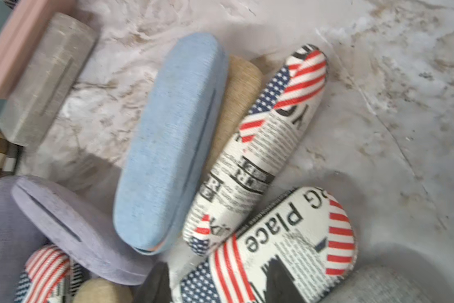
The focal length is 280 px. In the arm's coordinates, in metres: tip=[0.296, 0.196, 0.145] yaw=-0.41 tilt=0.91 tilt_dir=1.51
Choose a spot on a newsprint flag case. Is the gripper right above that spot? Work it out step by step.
Newsprint flag case: pixel (280, 235)
Going straight down, the gripper lands at: (288, 254)
Gap right in the picture ≈ 0.002 m
Gap up in the picture ≈ 0.012 m
Picture right, in the arm's axes = (cos(yaw), sin(yaw)) = (cos(-0.41), sin(-0.41)) = (0.917, -0.399)
Picture up, in the arm's axes = (-sin(yaw), cos(yaw)) = (0.399, 0.917)
Move = gap right · picture right + gap up · picture up = 0.002 · (0.917, -0.399) + 0.012 · (0.399, 0.917) = (0.007, 0.010) m
Goal = tip + move = (0.296, 0.196) + (0.007, 0.010) = (0.303, 0.206) m
Distance to move = √(0.007² + 0.010²) = 0.012 m
Lined up (within 0.02 m)? 0.012 < 0.02, so yes
